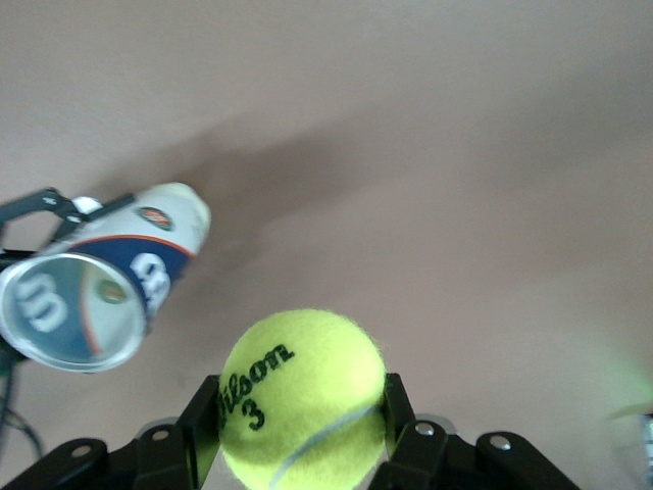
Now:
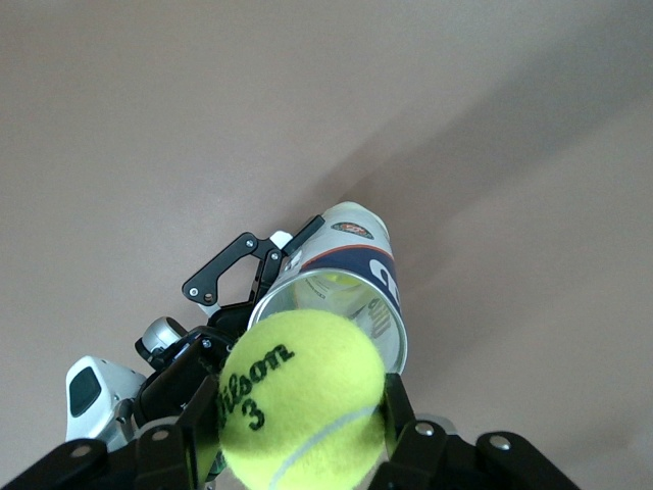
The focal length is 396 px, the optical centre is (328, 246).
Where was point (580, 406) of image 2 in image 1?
hidden
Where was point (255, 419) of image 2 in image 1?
moved
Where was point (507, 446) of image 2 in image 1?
on the gripper
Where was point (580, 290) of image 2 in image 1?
[364, 292]
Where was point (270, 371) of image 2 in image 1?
moved
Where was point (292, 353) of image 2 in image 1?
moved
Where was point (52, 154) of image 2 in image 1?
out of view
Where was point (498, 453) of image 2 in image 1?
on the gripper
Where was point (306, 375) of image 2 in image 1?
moved
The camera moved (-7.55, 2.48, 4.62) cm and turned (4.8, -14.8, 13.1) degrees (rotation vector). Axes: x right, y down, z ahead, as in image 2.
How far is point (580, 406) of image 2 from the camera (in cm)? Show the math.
Same point in image 1: hidden, so can't triangulate
Estimated depth ≈ 43.7 cm
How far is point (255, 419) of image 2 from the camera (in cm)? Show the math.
Same point in image 1: it moved, so can't triangulate
Estimated depth ≈ 12.2 cm
